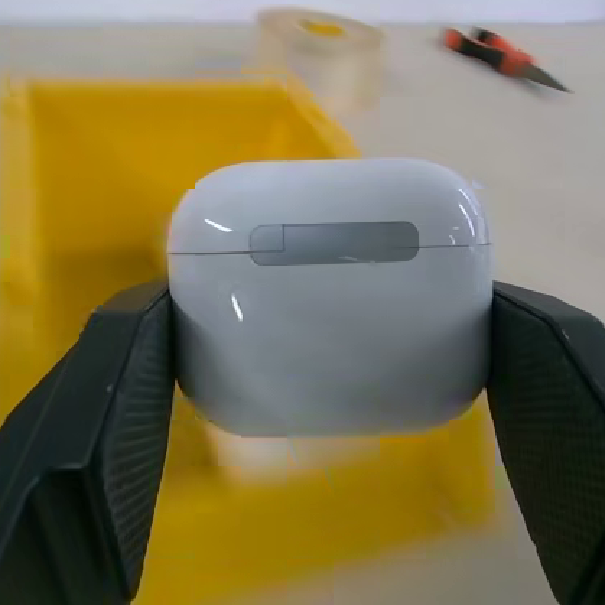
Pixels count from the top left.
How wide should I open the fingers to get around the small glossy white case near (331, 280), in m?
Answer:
About 0.049 m
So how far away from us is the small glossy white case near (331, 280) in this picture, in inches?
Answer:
About 3.4 in
